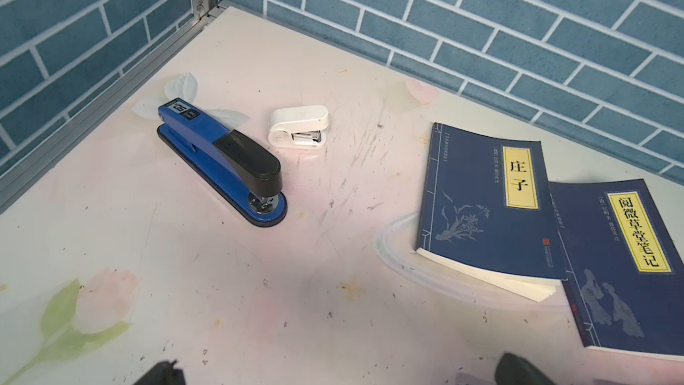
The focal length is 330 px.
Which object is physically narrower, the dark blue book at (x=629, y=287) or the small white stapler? The small white stapler
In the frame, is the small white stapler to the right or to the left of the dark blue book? Left
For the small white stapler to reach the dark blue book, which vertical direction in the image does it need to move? Down
